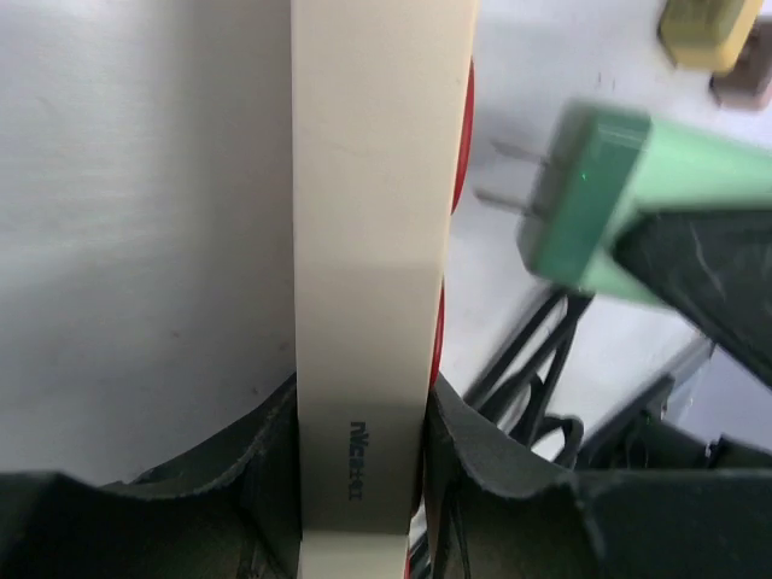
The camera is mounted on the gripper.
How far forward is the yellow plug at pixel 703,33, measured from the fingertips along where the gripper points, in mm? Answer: 144 mm
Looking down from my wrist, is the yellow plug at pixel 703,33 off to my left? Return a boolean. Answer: false
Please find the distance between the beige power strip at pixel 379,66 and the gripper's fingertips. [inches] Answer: 3.8 in
